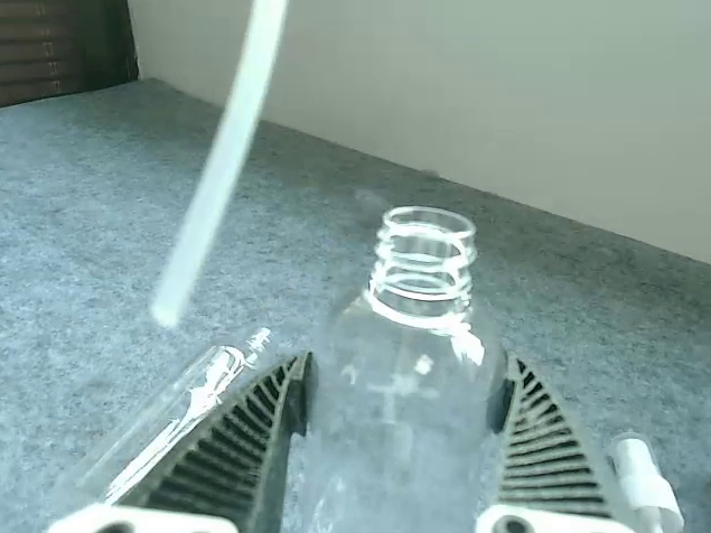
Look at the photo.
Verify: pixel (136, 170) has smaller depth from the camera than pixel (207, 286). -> no
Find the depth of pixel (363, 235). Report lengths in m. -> 0.396m
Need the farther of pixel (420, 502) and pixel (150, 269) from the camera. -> pixel (150, 269)
